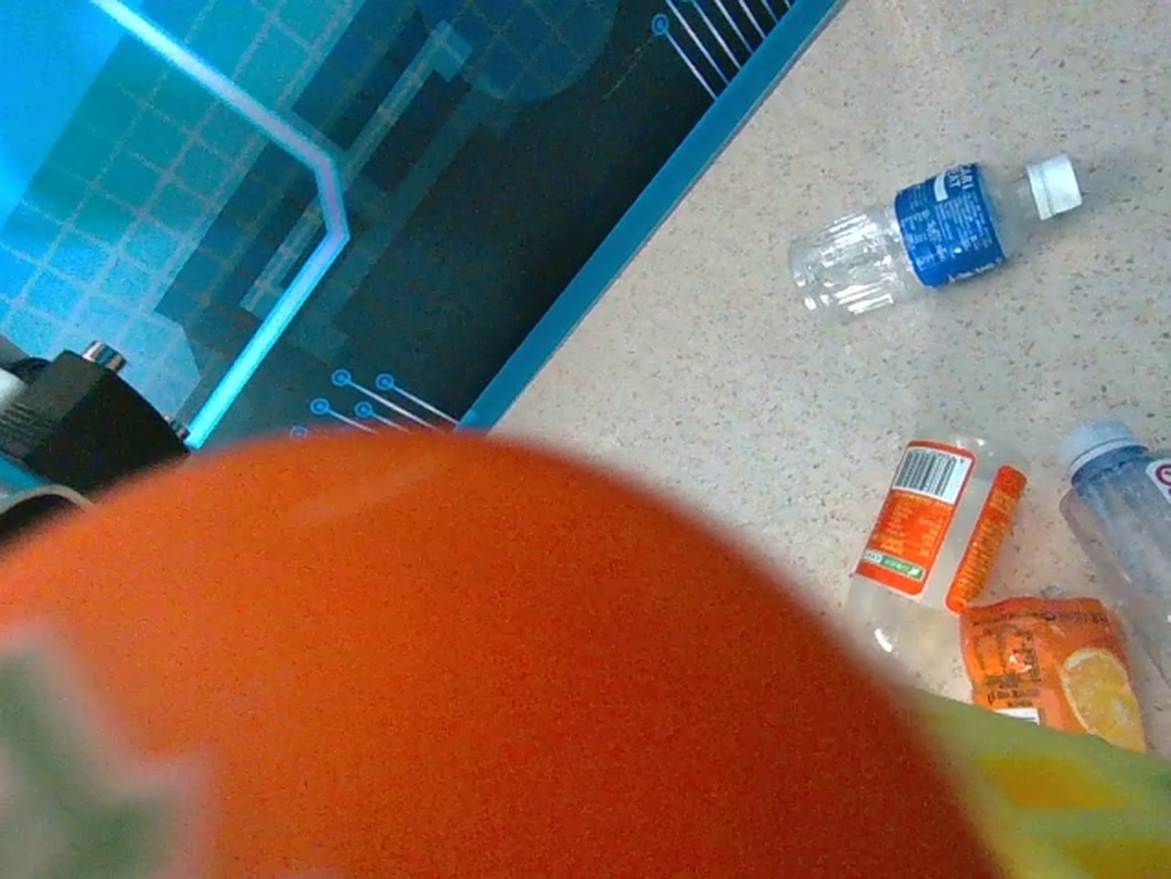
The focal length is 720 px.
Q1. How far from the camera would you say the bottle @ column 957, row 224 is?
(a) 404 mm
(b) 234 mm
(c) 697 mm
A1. a

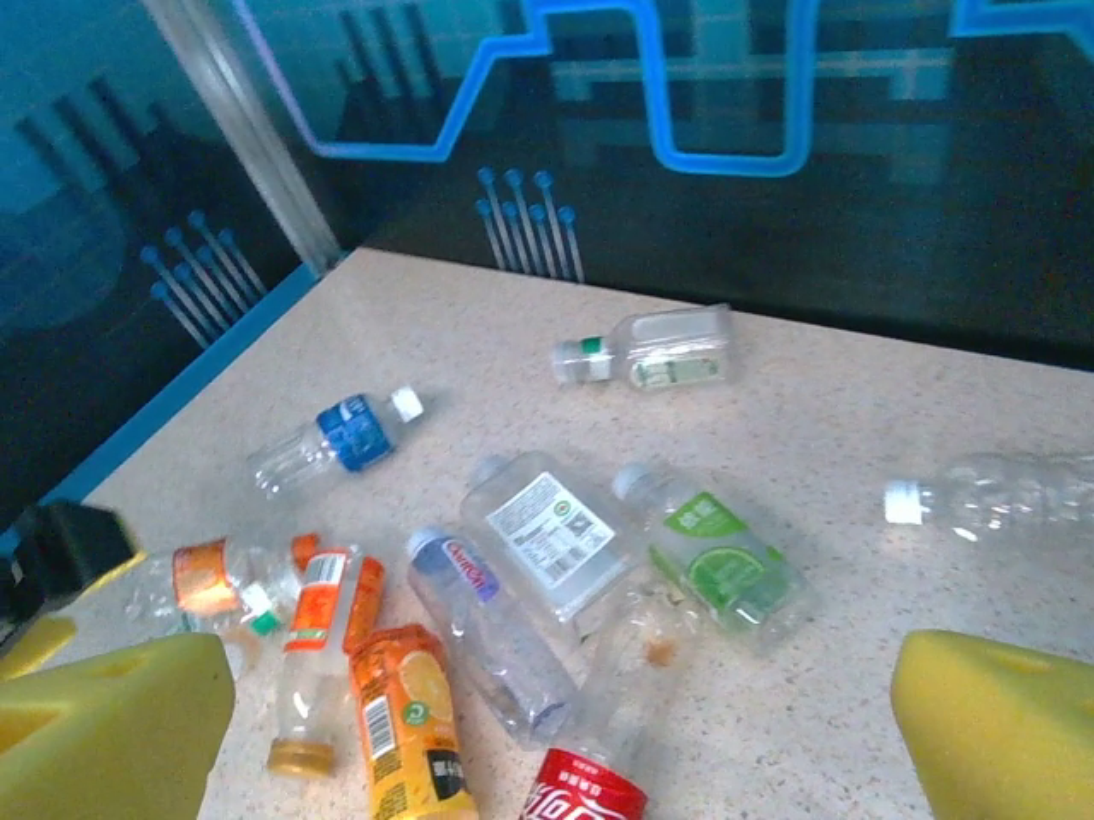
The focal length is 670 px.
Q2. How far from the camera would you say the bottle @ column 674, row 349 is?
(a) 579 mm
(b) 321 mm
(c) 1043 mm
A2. a

